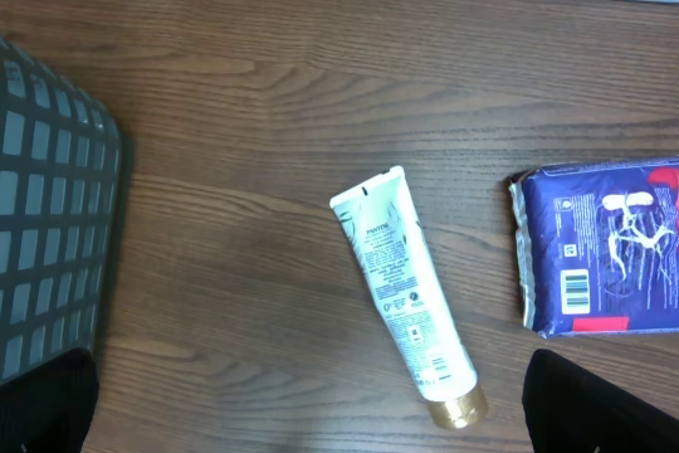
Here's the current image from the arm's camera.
How much reach is still needed along the approach axis to get level with the white tube at pixel <375, 212>? 24.6 cm more.
Tell me whether the jaws would still fall short of the purple pack at pixel <610, 215> once pushed 25 cm along their axis. no
Say how far the tool tip is from the white barcode at pixel <574, 276>. I'd put it at 28.5 cm.
From the wrist camera, does the white tube at pixel <375, 212> show up left or right of the gripper? Confirmed: right.
The purple pack at pixel <610, 215>, left or right of the fingertips, and how much? About 22.1 cm right, I think.
